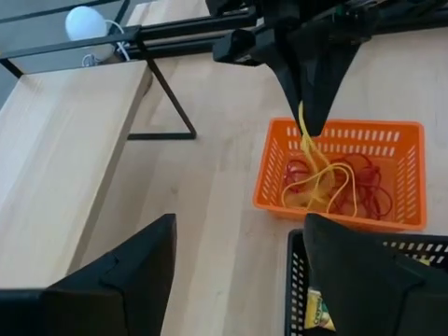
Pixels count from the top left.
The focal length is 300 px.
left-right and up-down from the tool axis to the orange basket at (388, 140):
179 mm to the right and 24 mm down.
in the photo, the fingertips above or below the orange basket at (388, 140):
Below.
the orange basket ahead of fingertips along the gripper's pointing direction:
219 mm.
